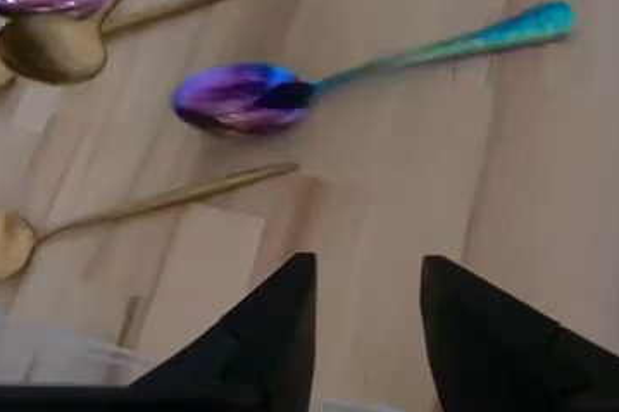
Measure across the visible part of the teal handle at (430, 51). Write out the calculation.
Real span ≈ 12.8 cm
Endpoints: (330, 76), (572, 16)
Span in pixels = √((572 − 330)² + (76 − 16)²) = 249 px
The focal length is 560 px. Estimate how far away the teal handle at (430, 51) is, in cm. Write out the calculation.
Depth = focal length × real span / span in pixels = 560 × 12.8 / 249 = 28.8 cm
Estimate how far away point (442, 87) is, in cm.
28.6
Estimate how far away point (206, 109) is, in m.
0.268
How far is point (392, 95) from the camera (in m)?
0.288
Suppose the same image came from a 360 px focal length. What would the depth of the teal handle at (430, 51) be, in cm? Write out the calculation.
Depth = focal length × real span / span in pixels = 360 × 12.8 / 249 = 18.5 cm
